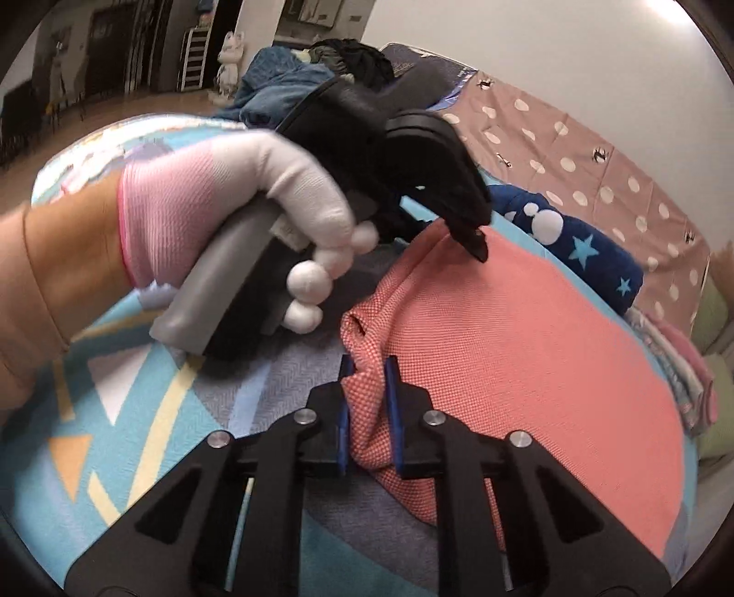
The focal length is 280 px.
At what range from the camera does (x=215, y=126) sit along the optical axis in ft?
1.893

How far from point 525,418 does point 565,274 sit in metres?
0.270

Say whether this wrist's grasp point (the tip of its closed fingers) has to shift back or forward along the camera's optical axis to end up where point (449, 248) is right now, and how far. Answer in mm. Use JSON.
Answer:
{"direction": "forward", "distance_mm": 74}

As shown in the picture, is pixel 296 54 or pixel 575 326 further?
pixel 296 54

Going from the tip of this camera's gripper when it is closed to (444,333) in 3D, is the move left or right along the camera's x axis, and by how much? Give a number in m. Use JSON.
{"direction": "right", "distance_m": 0.040}

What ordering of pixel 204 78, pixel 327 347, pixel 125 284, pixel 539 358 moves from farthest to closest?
pixel 204 78 > pixel 539 358 > pixel 327 347 > pixel 125 284

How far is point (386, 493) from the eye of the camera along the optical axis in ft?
0.296

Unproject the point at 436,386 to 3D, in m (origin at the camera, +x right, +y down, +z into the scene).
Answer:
(0.032, 0.044, 0.121)

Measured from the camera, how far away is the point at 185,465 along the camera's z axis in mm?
52

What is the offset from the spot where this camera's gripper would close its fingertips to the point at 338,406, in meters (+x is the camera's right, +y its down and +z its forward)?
(-0.011, 0.002, -0.041)

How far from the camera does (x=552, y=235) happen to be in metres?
0.391

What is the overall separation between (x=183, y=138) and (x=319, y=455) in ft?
2.057

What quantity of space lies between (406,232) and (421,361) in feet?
0.361

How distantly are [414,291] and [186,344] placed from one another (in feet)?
0.395

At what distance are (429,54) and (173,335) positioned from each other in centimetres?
155.6

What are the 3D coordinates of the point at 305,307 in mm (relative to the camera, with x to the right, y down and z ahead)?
(-27, 7, 119)

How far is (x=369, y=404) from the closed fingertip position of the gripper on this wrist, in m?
0.032

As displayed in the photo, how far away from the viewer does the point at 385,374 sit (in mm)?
110

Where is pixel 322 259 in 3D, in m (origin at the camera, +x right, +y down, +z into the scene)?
(-0.019, -0.013, 0.117)

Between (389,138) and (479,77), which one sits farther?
(479,77)

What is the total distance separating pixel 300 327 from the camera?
119 millimetres

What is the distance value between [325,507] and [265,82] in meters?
1.053

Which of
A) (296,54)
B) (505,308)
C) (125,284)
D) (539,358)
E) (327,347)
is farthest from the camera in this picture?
(296,54)

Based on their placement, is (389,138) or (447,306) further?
(447,306)

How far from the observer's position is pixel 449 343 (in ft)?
0.472

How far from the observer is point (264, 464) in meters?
0.057

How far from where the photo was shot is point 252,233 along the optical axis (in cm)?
10.0
